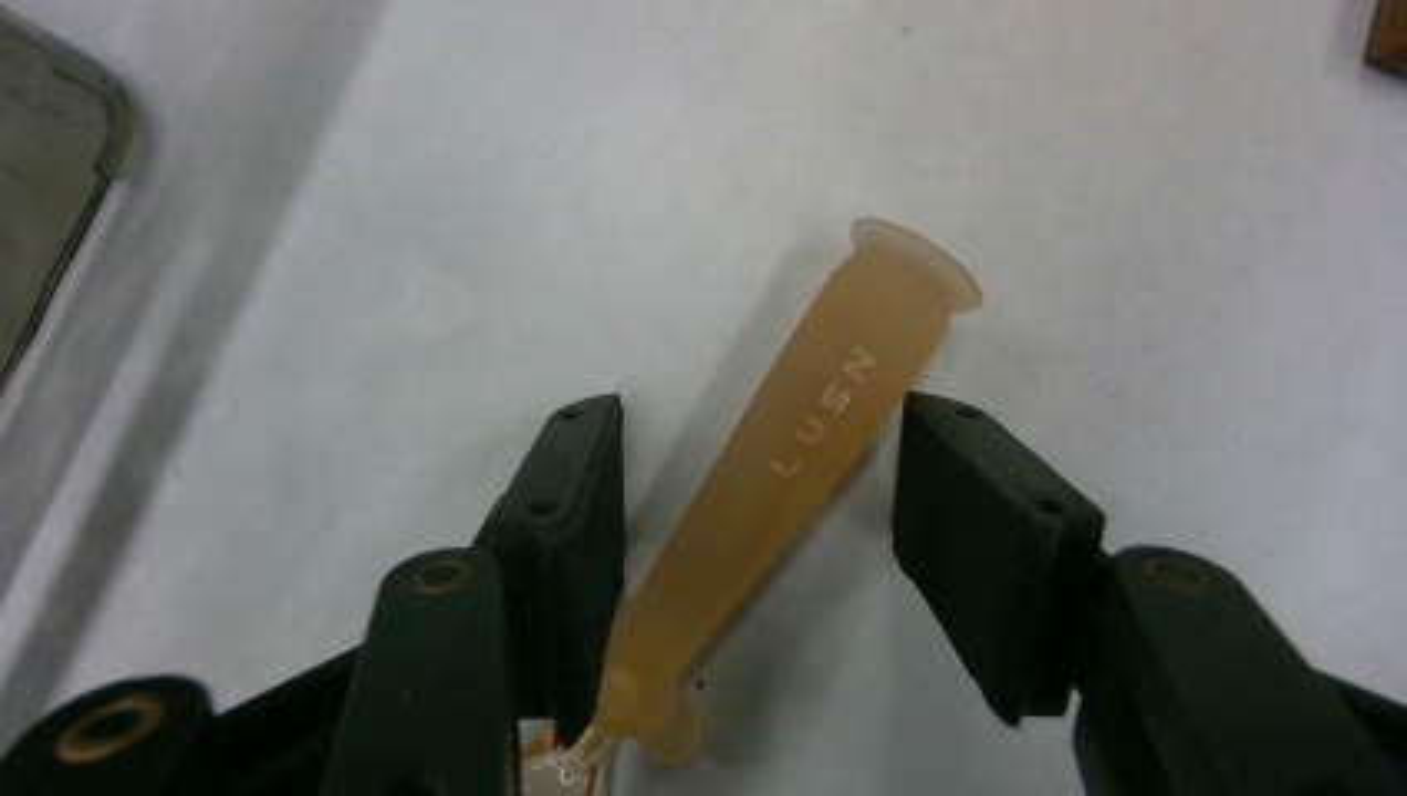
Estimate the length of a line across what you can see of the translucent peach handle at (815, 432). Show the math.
Physical size ≈ 8.1 cm
Opposite edges: (632, 737), (929, 243)
Size in the image = √((929 − 632)² + (737 − 243)²) = 576 px
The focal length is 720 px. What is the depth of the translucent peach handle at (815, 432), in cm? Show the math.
Depth = focal length × physical size ÷ size in the image = 720 × 8.1 ÷ 576 = 10.1 cm
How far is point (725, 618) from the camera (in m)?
0.109
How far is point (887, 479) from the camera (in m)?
0.111
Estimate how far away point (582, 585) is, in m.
0.069
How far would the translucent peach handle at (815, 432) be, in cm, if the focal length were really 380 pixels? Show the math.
Depth = focal length × physical size ÷ size in the image = 380 × 8.1 ÷ 576 = 5.3 cm
